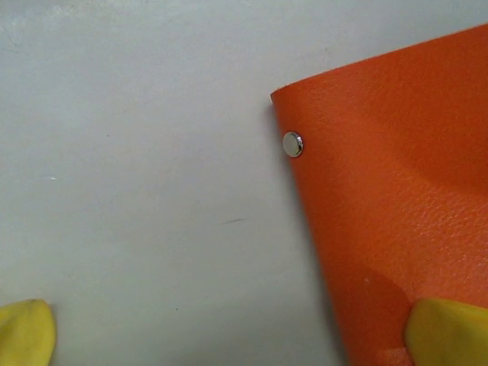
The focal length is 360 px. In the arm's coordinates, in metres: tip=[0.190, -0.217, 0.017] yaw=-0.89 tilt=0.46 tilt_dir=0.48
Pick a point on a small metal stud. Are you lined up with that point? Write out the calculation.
Small metal stud: at (293, 145)
Where the gripper would land: (230, 311)
Offset right in the picture: about 0.016 m
Offset up in the picture: about 0.044 m
Picture right, in the arm's axes = (cos(yaw), sin(yaw)) = (cos(-0.89), sin(-0.89)) = (0.629, -0.777)
Picture up, in the arm's axes = (-sin(yaw), cos(yaw)) = (0.777, 0.629)
Move = offset right * picture right + offset up * picture up = 0.016 * (0.629, -0.777) + 0.044 * (0.777, 0.629) = (0.044, 0.015) m
Target = tip + move = (0.190, -0.217) + (0.044, 0.015) = (0.234, -0.202) m
Length of the move = sqrt(0.044^2 + 0.015^2) = 0.046 m
Lined up (within 0.02 m)? 0.046 >= 0.02, so no
